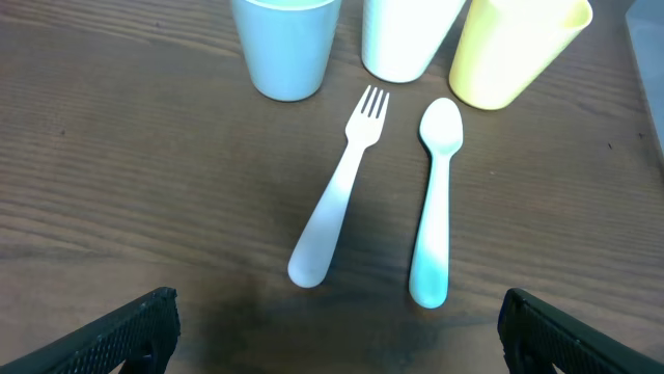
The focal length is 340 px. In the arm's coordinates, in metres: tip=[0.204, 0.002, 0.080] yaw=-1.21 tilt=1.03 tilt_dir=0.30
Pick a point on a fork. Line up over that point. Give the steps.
Fork: pixel (309, 261)
Spot straight below the gripper: (311, 351)
Error right in the image ≈ -0.004 m
Error up in the image ≈ 0.046 m
Image right, in the arm's axes = (cos(yaw), sin(yaw)) = (cos(-1.21), sin(-1.21)) = (0.353, -0.936)
Image up, in the arm's axes = (-sin(yaw), cos(yaw)) = (0.936, 0.353)
Move = error right * image right + error up * image up = -0.004 * (0.353, -0.936) + 0.046 * (0.936, 0.353) = (0.042, 0.020) m
Target = tip + move = (0.204, 0.002) + (0.042, 0.020) = (0.246, 0.022) m
Length of the move = sqrt(0.042^2 + 0.020^2) = 0.047 m
Lined up before moving (within 0.02 m)? 0.047 >= 0.02, so no
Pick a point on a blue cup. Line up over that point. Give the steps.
Blue cup: pixel (286, 27)
Spot straight below the gripper: (311, 351)
Error right in the image ≈ -0.027 m
Error up in the image ≈ 0.162 m
Image right, in the arm's axes = (cos(yaw), sin(yaw)) = (cos(-1.21), sin(-1.21)) = (0.353, -0.936)
Image up, in the arm's axes = (-sin(yaw), cos(yaw)) = (0.936, 0.353)
Move = error right * image right + error up * image up = -0.027 * (0.353, -0.936) + 0.162 * (0.936, 0.353) = (0.142, 0.082) m
Target = tip + move = (0.204, 0.002) + (0.142, 0.082) = (0.346, 0.084) m
Length of the move = sqrt(0.142^2 + 0.082^2) = 0.164 m
Lined up before moving (within 0.02 m)? 0.164 >= 0.02, so no
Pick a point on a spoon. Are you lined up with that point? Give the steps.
Spoon: pixel (441, 128)
Spot straight below the gripper: (311, 351)
Error right in the image ≈ 0.089 m
Error up in the image ≈ 0.152 m
Image right, in the arm's axes = (cos(yaw), sin(yaw)) = (cos(-1.21), sin(-1.21)) = (0.353, -0.936)
Image up, in the arm's axes = (-sin(yaw), cos(yaw)) = (0.936, 0.353)
Move = error right * image right + error up * image up = 0.089 * (0.353, -0.936) + 0.152 * (0.936, 0.353) = (0.174, -0.030) m
Target = tip + move = (0.204, 0.002) + (0.174, -0.030) = (0.378, -0.028) m
Length of the move = sqrt(0.174^2 + (-0.030)^2) = 0.177 m
Lined up (within 0.02 m)? 0.177 >= 0.02, so no
